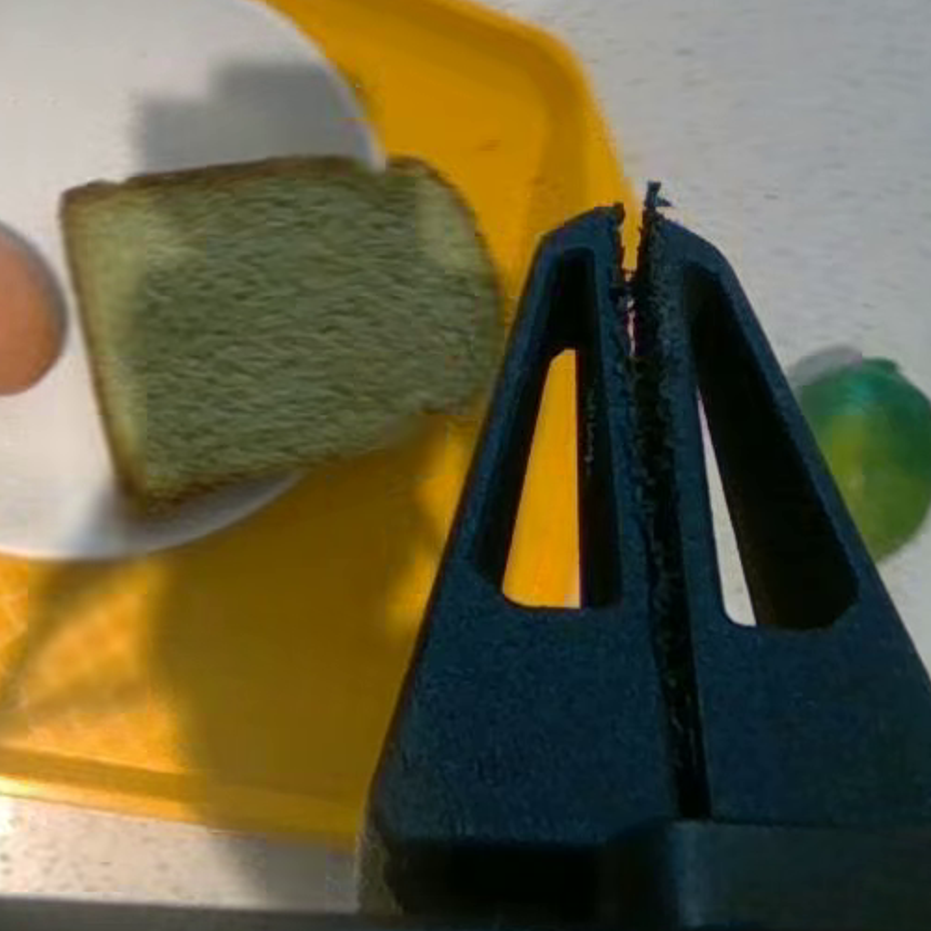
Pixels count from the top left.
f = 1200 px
How wide is the pale green bread, so I know how far to open the claw? Tell me briefly.
The span of the pale green bread from edge to edge is 5.2 inches.
Camera distance of the white plate? Tell me briefly.
The range from the camera to the white plate is 15.5 inches.
